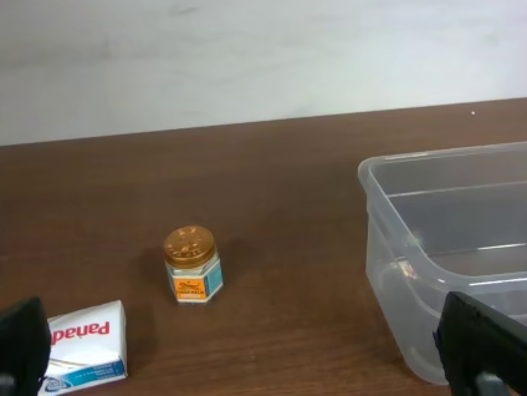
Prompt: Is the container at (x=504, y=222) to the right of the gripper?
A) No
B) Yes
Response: B

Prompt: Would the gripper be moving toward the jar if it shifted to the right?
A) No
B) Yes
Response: A

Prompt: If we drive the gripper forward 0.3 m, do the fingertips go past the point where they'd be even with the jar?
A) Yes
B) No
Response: A

